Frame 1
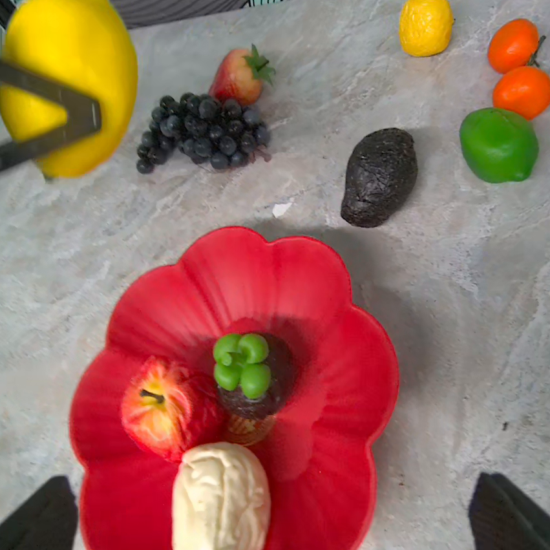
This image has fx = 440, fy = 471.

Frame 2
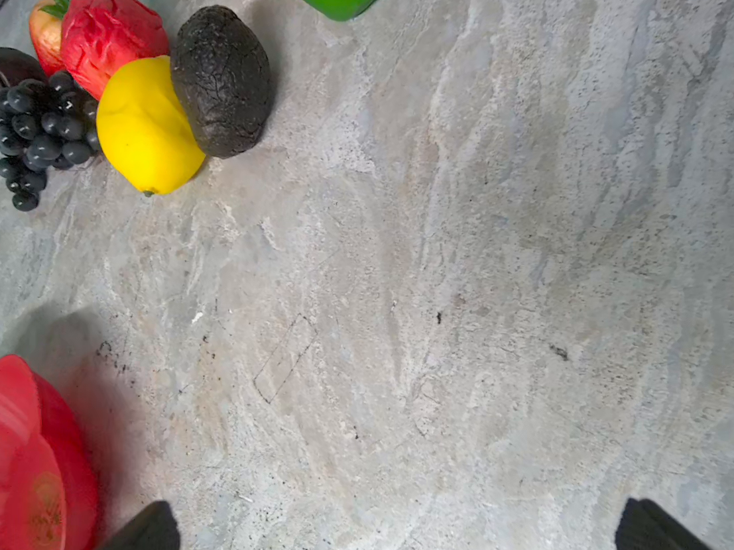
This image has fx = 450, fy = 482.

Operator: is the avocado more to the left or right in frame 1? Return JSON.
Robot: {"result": "right"}
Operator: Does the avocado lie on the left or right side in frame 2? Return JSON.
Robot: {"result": "left"}
